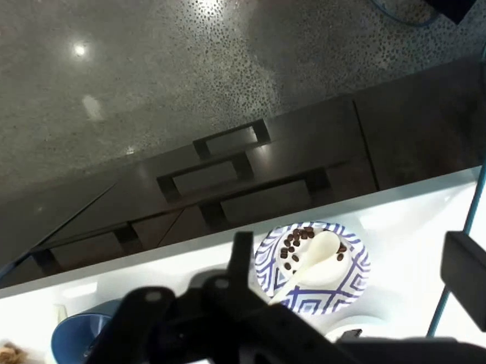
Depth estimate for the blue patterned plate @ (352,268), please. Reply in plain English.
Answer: Roughly 21.2 inches.
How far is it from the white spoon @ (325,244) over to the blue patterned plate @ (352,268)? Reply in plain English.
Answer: Approximately 2.0 inches.
